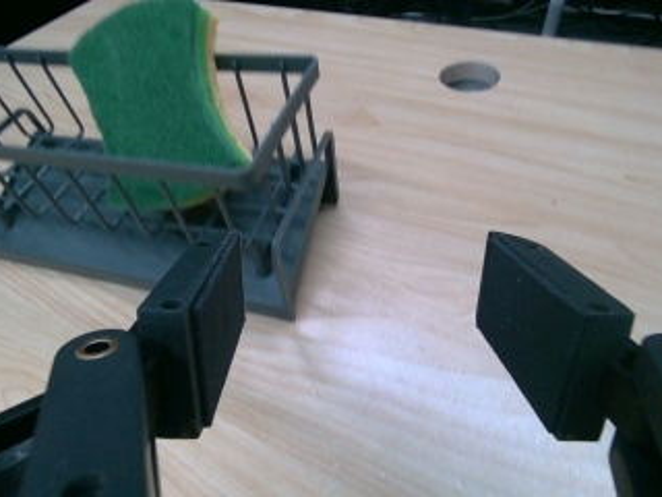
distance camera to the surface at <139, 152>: 221 mm.
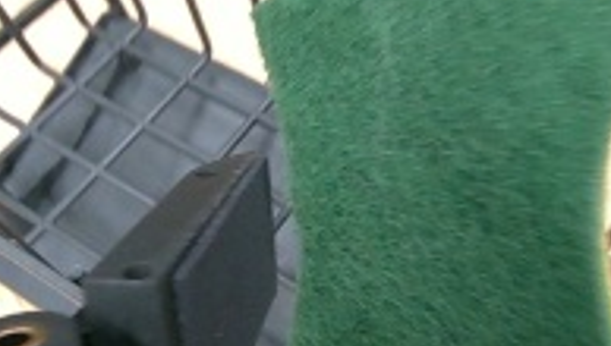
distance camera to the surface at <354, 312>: 134 mm.
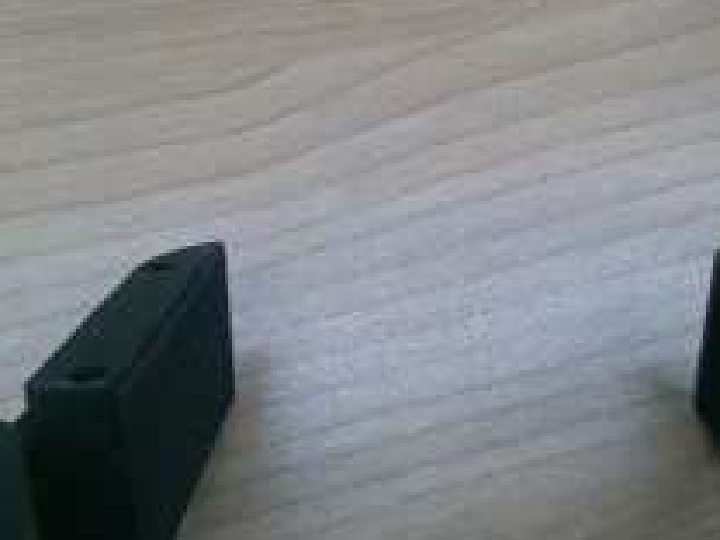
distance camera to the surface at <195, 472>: 83 mm.
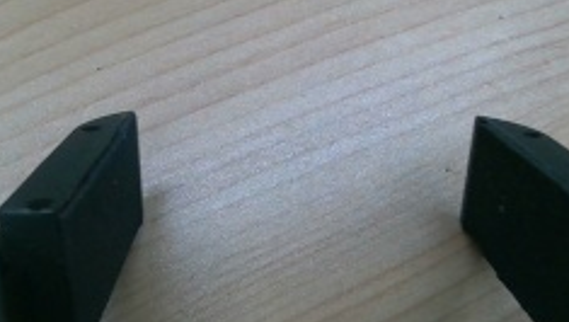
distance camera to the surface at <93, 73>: 125 mm.
